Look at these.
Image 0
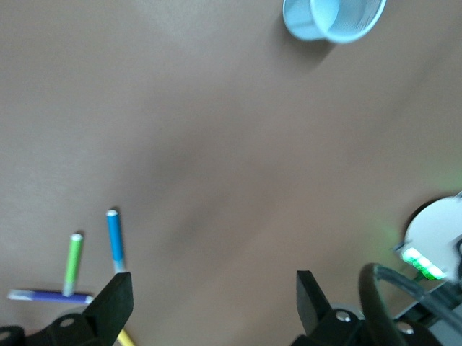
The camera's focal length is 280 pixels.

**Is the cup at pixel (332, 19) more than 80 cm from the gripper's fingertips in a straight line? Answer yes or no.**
No

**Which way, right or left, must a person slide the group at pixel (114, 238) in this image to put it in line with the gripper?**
Right

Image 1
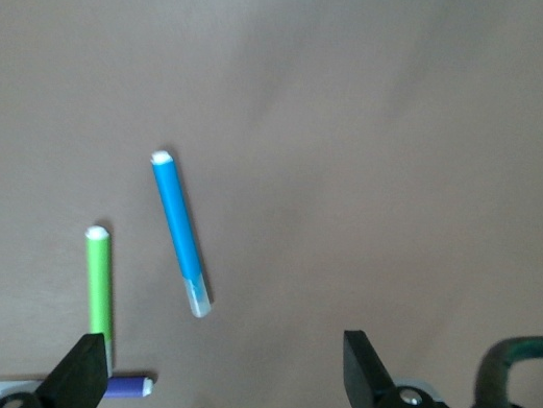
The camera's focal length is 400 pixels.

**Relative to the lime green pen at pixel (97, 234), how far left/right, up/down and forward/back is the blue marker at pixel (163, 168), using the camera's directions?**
Right 5.2 cm; up 4.8 cm; back 1.2 cm

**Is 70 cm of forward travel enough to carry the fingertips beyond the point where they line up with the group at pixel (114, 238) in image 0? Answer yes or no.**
Yes

